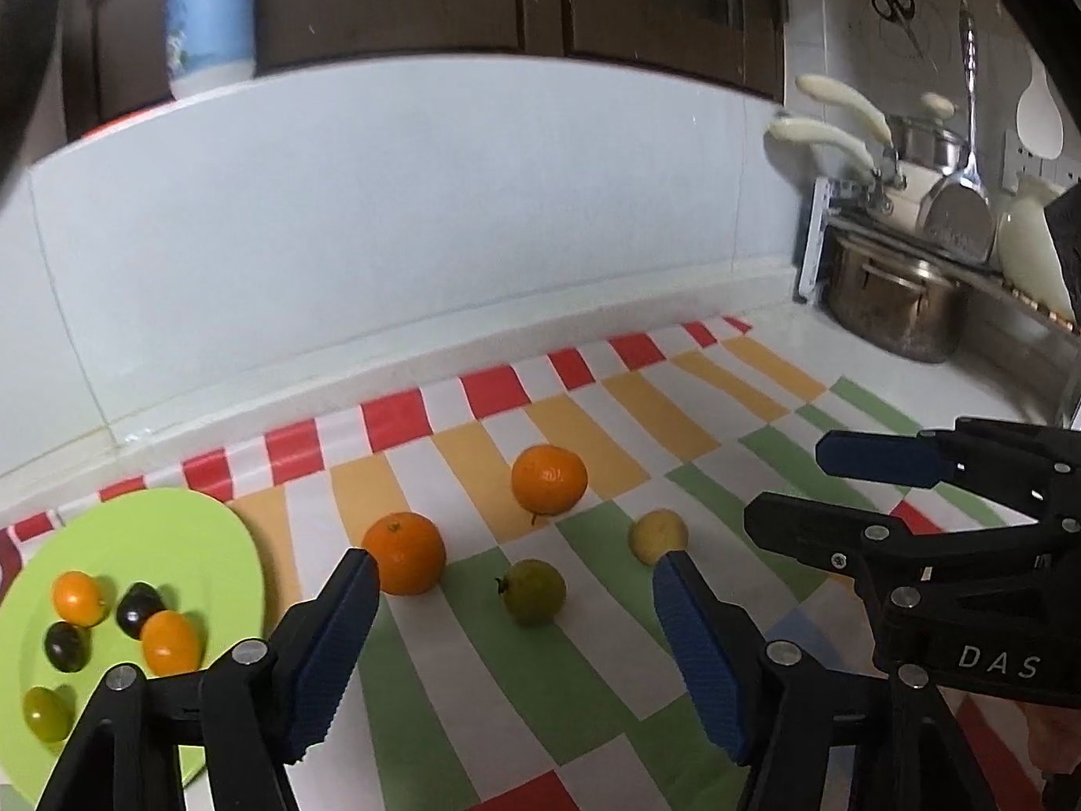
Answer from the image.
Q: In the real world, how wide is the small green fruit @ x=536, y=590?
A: Maybe 2.8 cm.
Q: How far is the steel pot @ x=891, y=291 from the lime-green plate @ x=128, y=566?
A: Looks like 70.2 cm.
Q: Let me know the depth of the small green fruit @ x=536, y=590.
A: Around 19.8 cm.
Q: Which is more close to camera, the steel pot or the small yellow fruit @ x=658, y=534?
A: The small yellow fruit sits closer.
